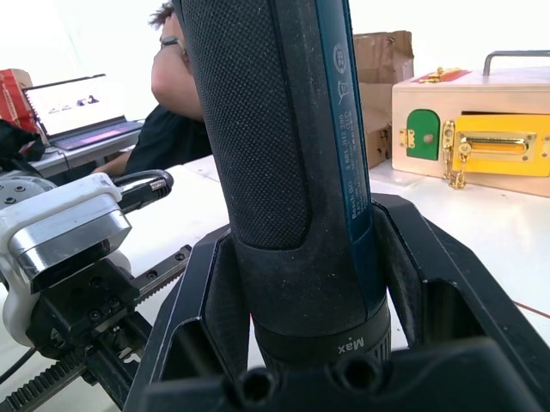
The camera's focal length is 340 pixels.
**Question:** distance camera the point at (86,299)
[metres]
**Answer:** about 0.150 metres

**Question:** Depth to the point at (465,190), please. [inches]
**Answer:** about 16.5 inches

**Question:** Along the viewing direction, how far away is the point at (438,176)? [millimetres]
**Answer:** about 451 millimetres

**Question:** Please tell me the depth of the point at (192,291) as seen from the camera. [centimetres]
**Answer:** about 6.6 centimetres

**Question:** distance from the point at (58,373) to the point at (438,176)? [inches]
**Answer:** about 17.8 inches

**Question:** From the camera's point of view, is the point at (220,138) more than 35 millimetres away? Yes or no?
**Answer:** yes

